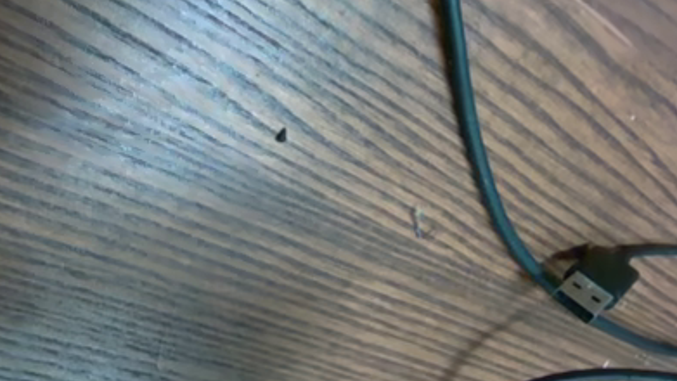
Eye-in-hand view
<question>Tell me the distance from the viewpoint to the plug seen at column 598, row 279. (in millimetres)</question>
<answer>Looks like 160mm.</answer>
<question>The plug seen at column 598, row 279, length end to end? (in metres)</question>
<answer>around 0.023m</answer>
